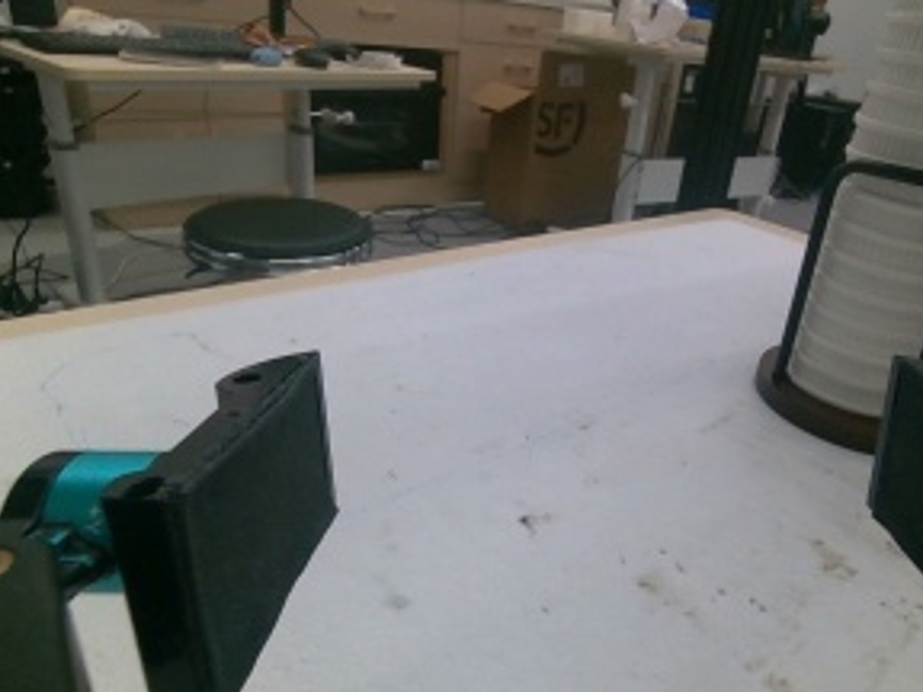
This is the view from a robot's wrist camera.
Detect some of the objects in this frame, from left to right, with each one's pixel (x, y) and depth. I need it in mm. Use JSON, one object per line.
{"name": "black keyboard", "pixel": [171, 40], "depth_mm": 1399}
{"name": "black round stool", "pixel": [241, 235], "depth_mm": 1140}
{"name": "brown cardboard box", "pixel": [556, 145], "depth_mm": 2606}
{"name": "white desk", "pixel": [645, 177], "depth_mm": 2311}

